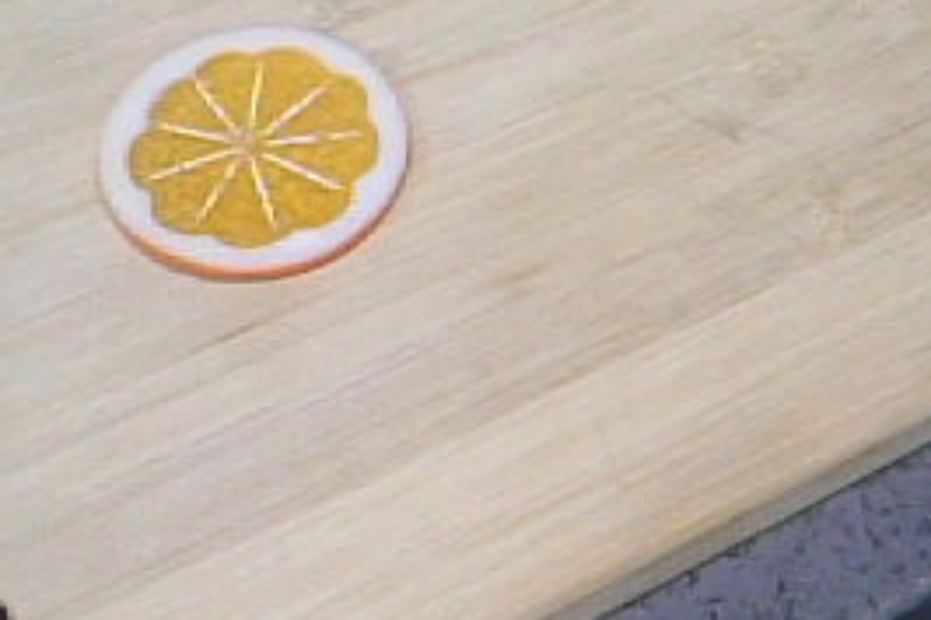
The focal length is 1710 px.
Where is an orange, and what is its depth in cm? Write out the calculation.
Location: (260, 145)
Endpoints: (103, 152), (407, 152)
Size in the image = 407 - 103 = 304 px
Physical size ~ 5.6 cm
Distance = focal length * physical size / size in the image = 1710 * 5.6 / 304 = 31.5 cm
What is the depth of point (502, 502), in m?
0.29
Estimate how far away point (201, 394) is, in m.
0.30
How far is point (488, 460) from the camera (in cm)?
29.6
